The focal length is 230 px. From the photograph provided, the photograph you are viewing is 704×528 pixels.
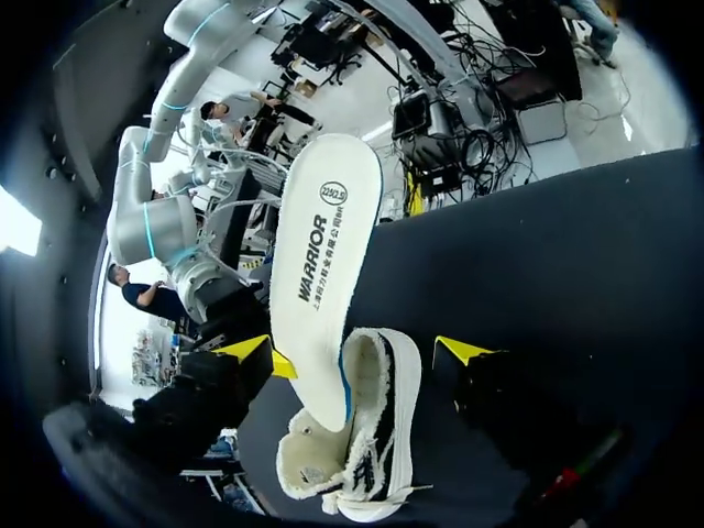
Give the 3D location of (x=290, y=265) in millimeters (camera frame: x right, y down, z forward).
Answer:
(-37, 4, 132)

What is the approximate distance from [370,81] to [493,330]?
9.197 ft

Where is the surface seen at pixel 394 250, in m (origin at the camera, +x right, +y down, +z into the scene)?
(0.049, -0.011, 0.281)

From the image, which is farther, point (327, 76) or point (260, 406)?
point (327, 76)

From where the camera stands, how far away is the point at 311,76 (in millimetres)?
2905

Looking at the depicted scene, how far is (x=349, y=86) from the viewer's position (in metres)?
2.401

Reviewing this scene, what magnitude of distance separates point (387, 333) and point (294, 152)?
3.028 metres

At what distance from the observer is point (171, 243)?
27.1 centimetres

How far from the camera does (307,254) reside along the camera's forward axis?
12.4 centimetres

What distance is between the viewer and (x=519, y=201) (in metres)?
0.180

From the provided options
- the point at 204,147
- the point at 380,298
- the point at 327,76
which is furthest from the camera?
the point at 327,76

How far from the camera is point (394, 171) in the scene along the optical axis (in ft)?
4.690

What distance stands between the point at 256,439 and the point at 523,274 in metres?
0.637

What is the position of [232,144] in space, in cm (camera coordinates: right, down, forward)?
(-90.5, -85.3, 140.6)

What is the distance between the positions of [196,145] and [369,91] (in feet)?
6.118

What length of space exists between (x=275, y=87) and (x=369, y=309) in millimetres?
5749

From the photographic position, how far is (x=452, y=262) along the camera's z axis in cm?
22.2

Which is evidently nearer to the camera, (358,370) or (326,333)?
(326,333)

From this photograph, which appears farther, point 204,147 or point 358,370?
point 204,147

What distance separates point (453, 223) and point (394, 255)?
82 millimetres

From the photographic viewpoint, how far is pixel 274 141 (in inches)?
94.01

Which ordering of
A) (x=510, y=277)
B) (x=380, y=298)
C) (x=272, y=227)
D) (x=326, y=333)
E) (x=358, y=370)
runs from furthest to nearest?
1. (x=272, y=227)
2. (x=380, y=298)
3. (x=358, y=370)
4. (x=510, y=277)
5. (x=326, y=333)

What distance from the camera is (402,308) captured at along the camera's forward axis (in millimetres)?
252
